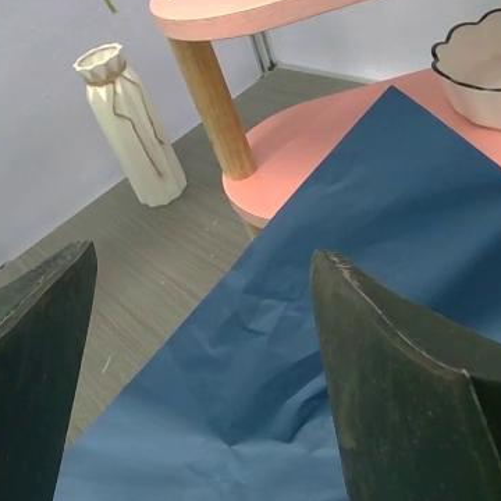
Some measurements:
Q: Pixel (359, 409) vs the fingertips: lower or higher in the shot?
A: Lower.
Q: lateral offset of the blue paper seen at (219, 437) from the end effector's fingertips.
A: Right 1.0 centimeters.
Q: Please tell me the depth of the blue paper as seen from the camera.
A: Approximately 49.1 centimeters.
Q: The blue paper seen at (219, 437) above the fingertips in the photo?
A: No.
